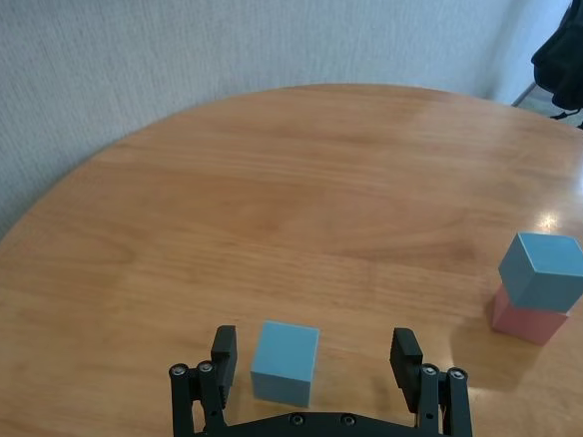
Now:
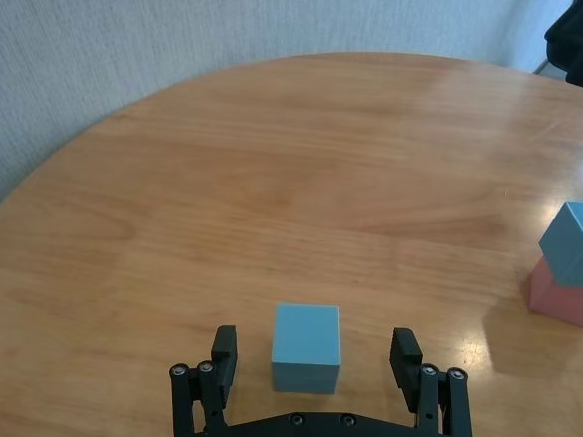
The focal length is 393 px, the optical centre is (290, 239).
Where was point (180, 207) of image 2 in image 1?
[176, 232]
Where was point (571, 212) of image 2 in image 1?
[521, 242]
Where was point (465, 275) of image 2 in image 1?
[435, 297]
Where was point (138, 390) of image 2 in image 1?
[136, 402]
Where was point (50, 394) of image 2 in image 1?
[57, 405]
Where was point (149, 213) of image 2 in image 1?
[148, 238]
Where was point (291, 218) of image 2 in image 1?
[279, 243]
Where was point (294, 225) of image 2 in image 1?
[281, 250]
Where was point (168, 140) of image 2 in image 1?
[166, 168]
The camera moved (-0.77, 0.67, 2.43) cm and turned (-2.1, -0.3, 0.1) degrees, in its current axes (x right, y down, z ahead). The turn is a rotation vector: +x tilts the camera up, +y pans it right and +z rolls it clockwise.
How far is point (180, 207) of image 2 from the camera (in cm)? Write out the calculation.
Match in image 1: (176, 232)
Lens distortion: small
With the camera's turn undone = (176, 232) rotated by (2.1, 0.3, -0.1) degrees = (178, 218)
Shift in y = 218 - 207 = 11 px
Pixels from centre = 218 - 239 = -21 px
Depth = (focal length × move down - pixels from centre × move ahead) / shift = (393 × 0.67 - (-21) × 2.43) / 11 = (263.31 - (-51.03)) / 11 = 314.34 / 11 = 28.6 cm
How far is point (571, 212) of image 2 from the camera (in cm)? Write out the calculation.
Match in image 1: (521, 242)
Lens distortion: small
With the camera's turn undone = (521, 242) rotated by (2.1, 0.3, -0.1) degrees = (524, 227)
Shift in x = 524 - 571 = -47 px
Pixels from centre = 524 - 290 = 234 px
Depth = (focal length × move right - pixels from centre × move ahead) / shift = (393 × (-0.77) - 234 × 2.43) / (-47) = (-302.61 - 568.62) / (-47) = -871.23 / (-47) = 18.5 cm
